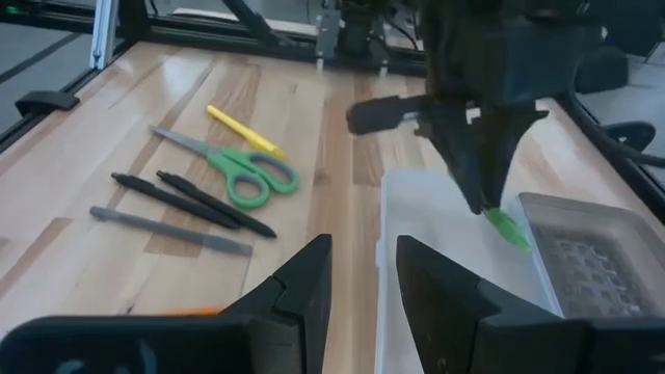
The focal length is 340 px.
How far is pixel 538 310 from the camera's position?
6.1 cm

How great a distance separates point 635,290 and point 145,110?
0.548 meters

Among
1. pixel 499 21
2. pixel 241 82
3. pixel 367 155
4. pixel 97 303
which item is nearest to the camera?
pixel 499 21

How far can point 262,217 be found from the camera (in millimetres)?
319

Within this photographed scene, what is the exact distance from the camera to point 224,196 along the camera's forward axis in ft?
1.091

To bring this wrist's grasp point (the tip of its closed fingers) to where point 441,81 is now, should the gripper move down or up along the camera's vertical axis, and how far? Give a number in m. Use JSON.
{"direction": "up", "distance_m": 0.092}

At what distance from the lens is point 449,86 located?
0.736ft

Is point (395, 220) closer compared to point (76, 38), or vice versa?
point (395, 220)

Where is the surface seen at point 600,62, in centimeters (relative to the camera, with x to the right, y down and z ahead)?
(17.2, -8.2, 21.5)

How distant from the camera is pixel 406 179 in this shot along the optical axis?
0.379m

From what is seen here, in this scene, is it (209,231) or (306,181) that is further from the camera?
(306,181)

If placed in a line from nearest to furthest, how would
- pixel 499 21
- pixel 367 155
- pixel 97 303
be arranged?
pixel 499 21
pixel 97 303
pixel 367 155

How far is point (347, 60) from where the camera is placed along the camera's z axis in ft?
1.822

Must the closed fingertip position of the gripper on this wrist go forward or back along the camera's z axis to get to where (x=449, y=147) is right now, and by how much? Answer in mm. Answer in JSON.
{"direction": "forward", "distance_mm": 125}

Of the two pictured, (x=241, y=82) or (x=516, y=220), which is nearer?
(x=516, y=220)

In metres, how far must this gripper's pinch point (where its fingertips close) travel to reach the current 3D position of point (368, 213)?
0.231

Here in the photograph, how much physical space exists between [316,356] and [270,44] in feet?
1.864

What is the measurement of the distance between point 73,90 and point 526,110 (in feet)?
1.685

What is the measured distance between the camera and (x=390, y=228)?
326 millimetres

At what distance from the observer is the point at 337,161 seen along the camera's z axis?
391 millimetres

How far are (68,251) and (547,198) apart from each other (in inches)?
17.48

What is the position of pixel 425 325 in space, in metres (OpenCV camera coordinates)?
(0.023, 0.033, 0.082)

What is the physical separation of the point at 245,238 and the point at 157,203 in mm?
94

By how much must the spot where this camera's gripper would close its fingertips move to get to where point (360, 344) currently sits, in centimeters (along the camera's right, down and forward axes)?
(0.9, 9.4, 13.5)

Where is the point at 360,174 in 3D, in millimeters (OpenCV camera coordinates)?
(31, -18, 381)

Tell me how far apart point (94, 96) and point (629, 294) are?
617 millimetres

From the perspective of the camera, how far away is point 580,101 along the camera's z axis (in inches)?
21.09
